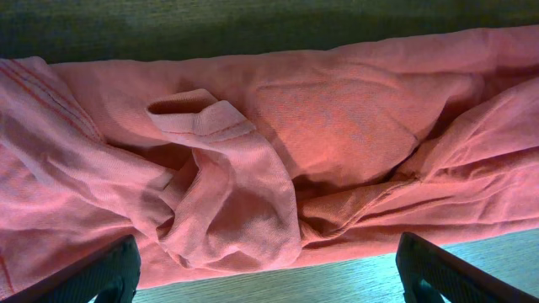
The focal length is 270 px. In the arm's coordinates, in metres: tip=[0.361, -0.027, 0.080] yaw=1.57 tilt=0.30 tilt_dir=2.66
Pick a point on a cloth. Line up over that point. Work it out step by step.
Cloth: pixel (268, 160)
Where the gripper would land: (253, 192)
Error right in the image ≈ 0.006 m
Error up in the image ≈ 0.021 m
Image right, in the arm's axes = (cos(yaw), sin(yaw)) = (cos(1.57), sin(1.57)) = (0.001, 1.000)
Image up, in the arm's axes = (-sin(yaw), cos(yaw)) = (-1.000, 0.001)
Move = error right × image right + error up × image up = 0.006 × (0.001, 1.000) + 0.021 × (-1.000, 0.001) = (-0.021, 0.006) m
New position = tip + move = (0.361, -0.027) + (-0.021, 0.006) = (0.340, -0.021) m
Length of the move = √((-0.021)² + 0.006²) = 0.022 m
Lined up to begin with (within 0.02 m)? 0.022 ≥ 0.02, so no
